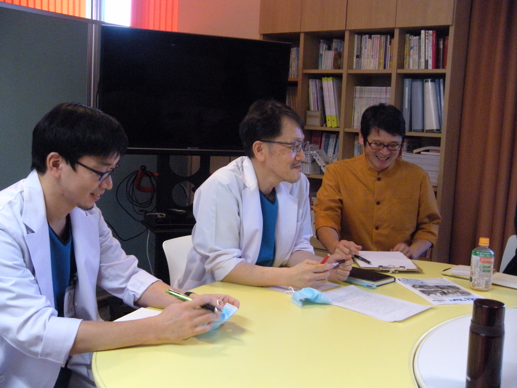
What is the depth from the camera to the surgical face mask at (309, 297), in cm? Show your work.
Opposite edges: (291, 302), (327, 298)
Actual size across the view ≈ 10.3 cm
Size in pixels = √((327 − 291)² + (302 − 298)²) = 36 px
Focal length ≈ 660 px
Distance from the camera = focal length × actual size / size in pixels = 660 × 10.3 / 36 = 188.8 cm
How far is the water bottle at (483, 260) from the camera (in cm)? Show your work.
Opposite edges: (484, 237), (479, 289)
Actual size across the view ≈ 17.1 cm
Size in pixels = √((484 − 479)² + (289 − 237)²) = 52 px
Distance from the camera = focal length × actual size / size in pixels = 660 × 17.1 / 52 = 217.0 cm
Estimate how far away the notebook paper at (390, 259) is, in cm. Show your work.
Opposite edges: (355, 261), (415, 264)
Actual size across the view ≈ 22.4 cm
Size in pixels = √((415 − 355)² + (264 − 261)²) = 60 px
Distance from the camera = focal length × actual size / size in pixels = 660 × 22.4 / 60 = 246.4 cm
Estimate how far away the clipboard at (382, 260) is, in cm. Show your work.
Opposite edges: (355, 261), (412, 261)
Actual size across the view ≈ 21.6 cm
Size in pixels = 412 − 355 = 57 px
Distance from the camera = focal length × actual size / size in pixels = 660 × 21.6 / 57 = 250.1 cm
